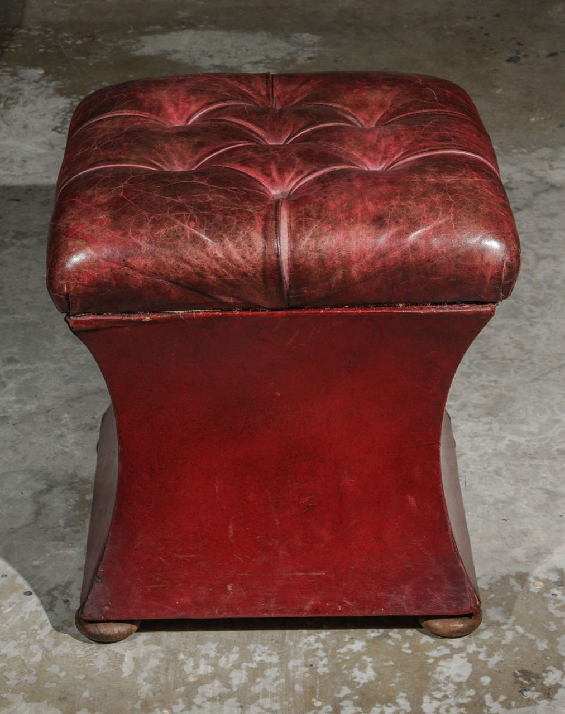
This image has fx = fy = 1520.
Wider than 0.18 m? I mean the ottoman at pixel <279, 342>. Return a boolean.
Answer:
true
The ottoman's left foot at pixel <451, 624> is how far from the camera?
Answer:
It's about 1.48 m away.
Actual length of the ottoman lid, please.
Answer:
I'd put the ottoman lid at 0.39 m.
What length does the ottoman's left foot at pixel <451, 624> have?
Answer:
Estimated 0.06 m.
